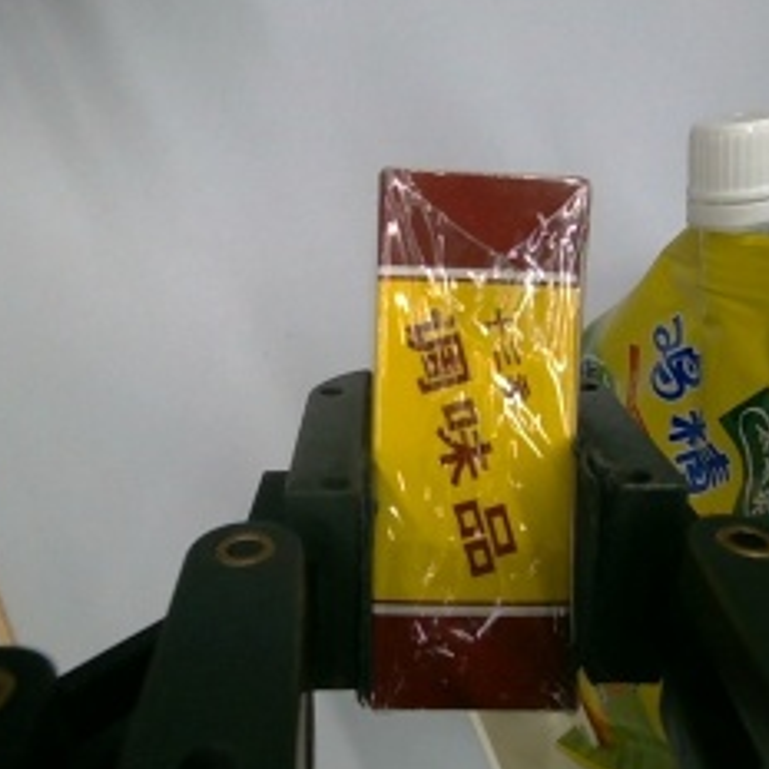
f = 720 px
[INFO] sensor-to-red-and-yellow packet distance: 8.5cm
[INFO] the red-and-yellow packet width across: 2.3cm
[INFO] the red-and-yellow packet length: 6.2cm
